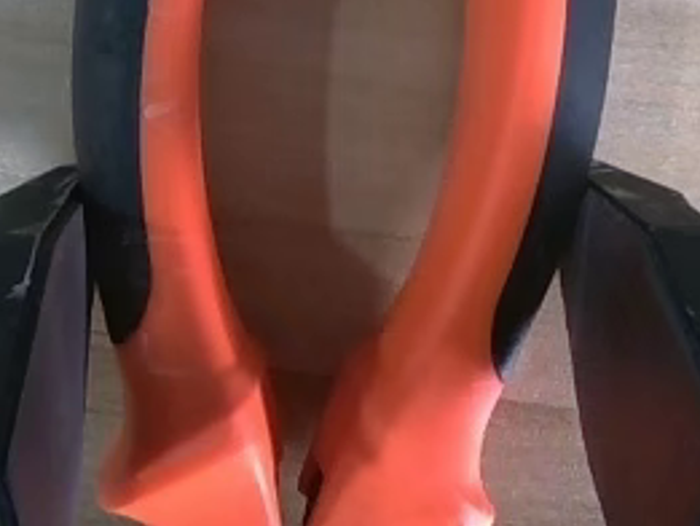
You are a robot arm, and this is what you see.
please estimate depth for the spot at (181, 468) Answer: 111 mm
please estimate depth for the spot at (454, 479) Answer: 114 mm
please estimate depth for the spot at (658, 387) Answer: 96 mm
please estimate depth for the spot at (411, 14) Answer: 120 mm
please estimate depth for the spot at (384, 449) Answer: 112 mm
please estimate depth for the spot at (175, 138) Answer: 105 mm
